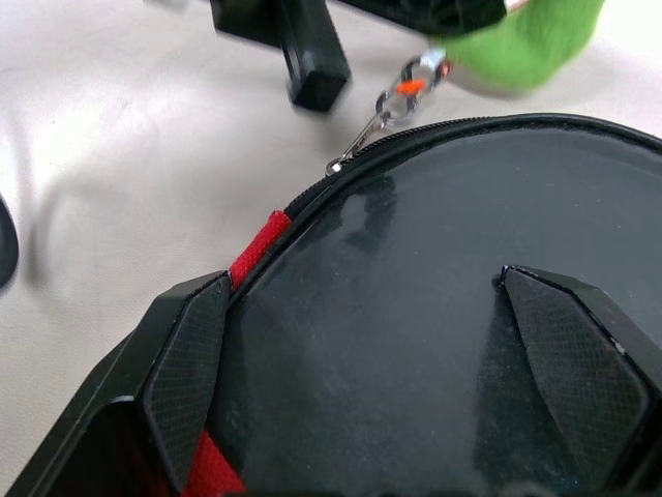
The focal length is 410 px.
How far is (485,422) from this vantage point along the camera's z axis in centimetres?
8.9

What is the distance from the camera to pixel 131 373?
60mm

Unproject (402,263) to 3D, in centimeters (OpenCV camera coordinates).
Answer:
(2.0, 0.4, 10.7)

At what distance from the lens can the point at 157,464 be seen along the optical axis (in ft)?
0.207

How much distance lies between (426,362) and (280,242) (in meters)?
0.046

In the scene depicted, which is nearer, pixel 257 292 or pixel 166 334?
pixel 166 334

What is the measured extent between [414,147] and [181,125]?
84 millimetres

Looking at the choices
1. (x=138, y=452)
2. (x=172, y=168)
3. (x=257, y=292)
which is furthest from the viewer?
(x=172, y=168)

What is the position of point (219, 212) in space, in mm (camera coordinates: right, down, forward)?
(-34, -11, 129)

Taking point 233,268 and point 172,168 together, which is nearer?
point 233,268

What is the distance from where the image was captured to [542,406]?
8.9cm

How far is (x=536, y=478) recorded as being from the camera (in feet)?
0.269

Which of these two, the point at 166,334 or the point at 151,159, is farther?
the point at 151,159

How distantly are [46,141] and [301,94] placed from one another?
0.331 feet

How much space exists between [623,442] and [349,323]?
0.181 feet

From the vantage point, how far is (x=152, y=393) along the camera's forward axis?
5.9 cm

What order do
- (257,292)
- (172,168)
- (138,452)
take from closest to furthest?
(138,452) < (257,292) < (172,168)

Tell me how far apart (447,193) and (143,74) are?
12.8 centimetres

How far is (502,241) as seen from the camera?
0.110 meters

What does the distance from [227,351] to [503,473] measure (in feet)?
0.210

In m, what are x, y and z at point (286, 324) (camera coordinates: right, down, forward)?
(-0.009, 0.018, 0.095)

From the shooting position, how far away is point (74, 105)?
0.153m

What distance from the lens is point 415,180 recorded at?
0.117m
